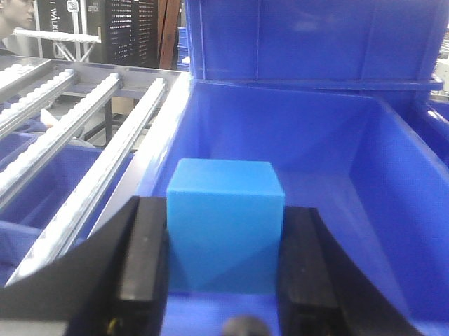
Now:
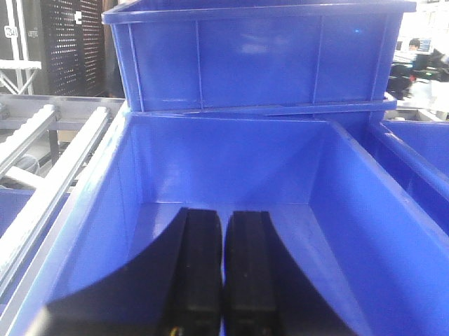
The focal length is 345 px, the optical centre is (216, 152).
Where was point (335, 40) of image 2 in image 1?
[388, 20]
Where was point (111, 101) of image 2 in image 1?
[168, 73]
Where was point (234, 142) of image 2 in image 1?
[284, 112]
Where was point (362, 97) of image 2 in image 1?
[409, 77]
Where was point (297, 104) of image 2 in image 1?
[345, 80]
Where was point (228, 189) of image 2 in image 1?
[274, 155]
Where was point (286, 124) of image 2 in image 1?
[334, 98]
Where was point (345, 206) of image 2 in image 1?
[382, 174]
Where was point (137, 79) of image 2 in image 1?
[202, 51]
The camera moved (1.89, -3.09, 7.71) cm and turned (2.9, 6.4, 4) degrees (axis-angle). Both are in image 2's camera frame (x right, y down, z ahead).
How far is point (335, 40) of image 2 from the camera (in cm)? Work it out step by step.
Same point in image 1: (388, 20)
Lens distortion: small
Corrected for the turn = (388, 20) rotated by (-2.9, -6.4, -4) degrees = (331, 36)
Shift in x = 331 − 335 = -4 px, too small to triangulate
Depth by eye ≈ 54.6 cm
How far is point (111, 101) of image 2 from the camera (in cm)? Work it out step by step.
Same point in image 1: (168, 73)
Lens distortion: small
Corrected for the turn = (168, 73) rotated by (-2.9, -6.4, -4) degrees = (124, 95)
Shift in x = 124 − 111 = 13 px
Pixels from centre = 124 − 216 = -92 px
Depth = (focal length × move right − pixels from centre × move ahead) / shift = (345 × 1.89 − (-92) × 7.71) / 13 = (652.05 − (-709.32)) / 13 = 1361.37 / 13 = 104.7 cm
